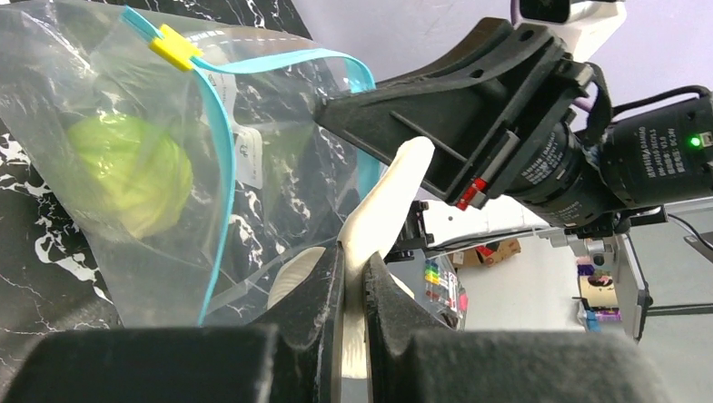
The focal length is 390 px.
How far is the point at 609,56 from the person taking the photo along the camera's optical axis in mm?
591

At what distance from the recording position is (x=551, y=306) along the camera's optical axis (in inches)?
108.03

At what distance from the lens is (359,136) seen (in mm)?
196

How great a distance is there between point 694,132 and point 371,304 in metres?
0.213

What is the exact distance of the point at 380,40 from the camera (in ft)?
2.256

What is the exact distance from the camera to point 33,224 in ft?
0.953

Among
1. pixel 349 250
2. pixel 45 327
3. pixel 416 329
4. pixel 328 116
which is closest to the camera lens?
pixel 416 329

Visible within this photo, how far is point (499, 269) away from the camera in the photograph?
3.131m

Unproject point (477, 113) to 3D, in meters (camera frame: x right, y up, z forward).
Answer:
(0.064, 0.047, 0.207)

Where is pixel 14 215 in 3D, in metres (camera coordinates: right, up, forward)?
(-0.248, -0.010, 0.282)

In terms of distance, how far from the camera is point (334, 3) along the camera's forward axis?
0.671m

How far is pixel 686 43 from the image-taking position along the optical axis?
1.813ft

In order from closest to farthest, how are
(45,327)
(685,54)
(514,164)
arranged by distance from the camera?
1. (514,164)
2. (45,327)
3. (685,54)

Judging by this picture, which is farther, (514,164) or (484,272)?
(484,272)

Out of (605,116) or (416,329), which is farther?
(605,116)

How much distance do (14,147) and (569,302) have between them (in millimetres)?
3063

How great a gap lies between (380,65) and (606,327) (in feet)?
8.620

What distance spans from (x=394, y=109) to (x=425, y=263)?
0.737 meters

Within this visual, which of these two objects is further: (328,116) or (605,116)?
(605,116)

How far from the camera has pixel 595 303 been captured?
2.605 meters

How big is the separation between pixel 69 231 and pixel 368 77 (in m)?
0.274

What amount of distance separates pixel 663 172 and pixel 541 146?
2.64 inches

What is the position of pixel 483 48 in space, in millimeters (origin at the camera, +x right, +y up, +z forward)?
(69, 83, 213)
